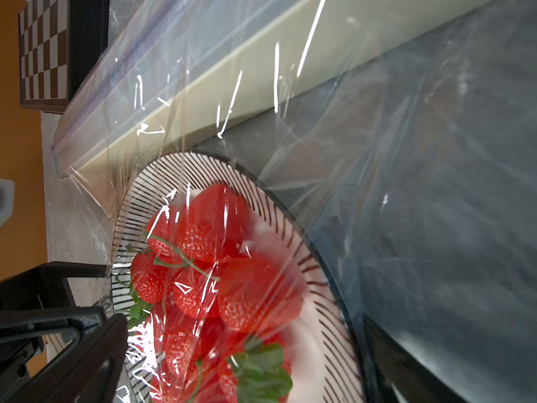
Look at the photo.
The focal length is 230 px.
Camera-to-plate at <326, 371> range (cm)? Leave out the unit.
9.3
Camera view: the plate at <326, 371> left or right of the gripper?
right
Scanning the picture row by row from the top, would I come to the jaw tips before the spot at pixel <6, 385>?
Yes.
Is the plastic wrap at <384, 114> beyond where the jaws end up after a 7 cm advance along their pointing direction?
No.
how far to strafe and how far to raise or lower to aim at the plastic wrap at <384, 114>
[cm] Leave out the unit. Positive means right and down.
6.6, -7.3
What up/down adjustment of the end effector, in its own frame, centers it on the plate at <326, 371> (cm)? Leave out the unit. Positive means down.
1.3
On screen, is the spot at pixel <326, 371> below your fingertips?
Yes.
